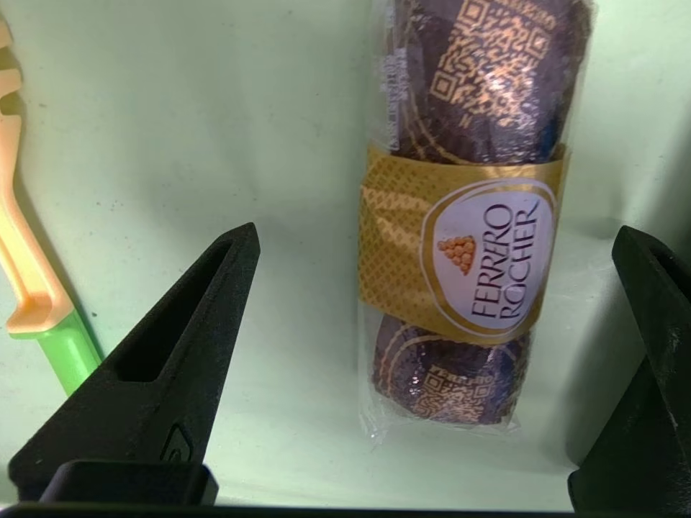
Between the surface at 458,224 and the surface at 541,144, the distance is 0.02 metres.
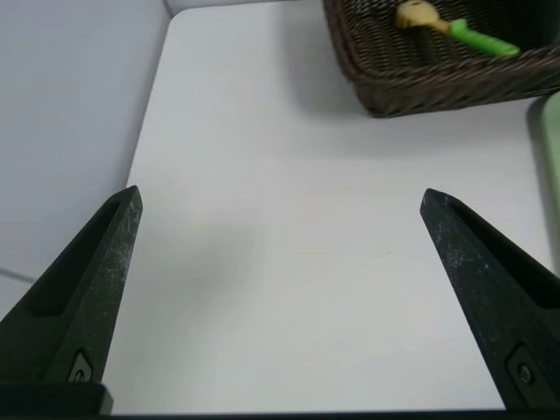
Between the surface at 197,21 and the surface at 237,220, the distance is 0.31 metres.
